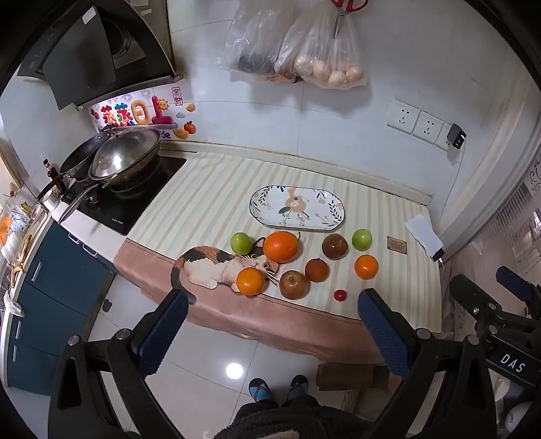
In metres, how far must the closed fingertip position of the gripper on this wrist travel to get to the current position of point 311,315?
0.355

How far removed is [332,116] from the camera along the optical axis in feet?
1.792

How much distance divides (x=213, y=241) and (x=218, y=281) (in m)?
0.120

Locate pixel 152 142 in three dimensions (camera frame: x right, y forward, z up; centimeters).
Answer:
(-42.0, 59.9, 30.6)

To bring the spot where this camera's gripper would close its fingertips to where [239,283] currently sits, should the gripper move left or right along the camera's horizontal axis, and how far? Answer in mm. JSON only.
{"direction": "left", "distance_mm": 71}

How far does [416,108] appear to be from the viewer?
0.410 meters

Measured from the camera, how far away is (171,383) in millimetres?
866

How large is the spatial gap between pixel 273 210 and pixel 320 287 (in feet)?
0.854

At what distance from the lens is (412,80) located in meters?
0.349

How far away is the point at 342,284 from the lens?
48.0cm

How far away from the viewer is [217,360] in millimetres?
989

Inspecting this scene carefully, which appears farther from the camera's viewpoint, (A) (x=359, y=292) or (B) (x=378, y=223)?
(B) (x=378, y=223)

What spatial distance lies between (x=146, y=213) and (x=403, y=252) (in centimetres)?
83.2

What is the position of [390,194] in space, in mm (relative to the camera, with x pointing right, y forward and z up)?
(442, 673, 130)

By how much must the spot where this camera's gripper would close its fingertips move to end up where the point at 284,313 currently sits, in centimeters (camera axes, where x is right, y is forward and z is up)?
(2.9, 30.7, -15.5)

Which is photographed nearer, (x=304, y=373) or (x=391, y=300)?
(x=391, y=300)

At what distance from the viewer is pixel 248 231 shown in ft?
1.875

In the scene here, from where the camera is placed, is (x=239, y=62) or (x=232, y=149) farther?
(x=232, y=149)

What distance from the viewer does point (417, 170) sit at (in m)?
0.568

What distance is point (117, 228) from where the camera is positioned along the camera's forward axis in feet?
1.859

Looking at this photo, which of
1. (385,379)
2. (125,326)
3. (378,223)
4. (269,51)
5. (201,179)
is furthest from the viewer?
(125,326)

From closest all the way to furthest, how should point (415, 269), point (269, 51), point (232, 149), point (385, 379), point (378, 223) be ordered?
1. point (269, 51)
2. point (415, 269)
3. point (378, 223)
4. point (232, 149)
5. point (385, 379)

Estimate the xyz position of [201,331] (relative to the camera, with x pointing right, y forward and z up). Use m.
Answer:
(-0.417, 1.082, -0.614)

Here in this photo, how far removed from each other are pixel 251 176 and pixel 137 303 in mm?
1196

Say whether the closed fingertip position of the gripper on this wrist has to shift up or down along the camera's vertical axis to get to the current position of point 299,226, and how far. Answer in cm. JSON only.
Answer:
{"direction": "up", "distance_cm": 4.3}

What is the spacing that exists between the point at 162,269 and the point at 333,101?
67.5cm

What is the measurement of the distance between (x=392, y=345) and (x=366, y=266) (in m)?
0.431
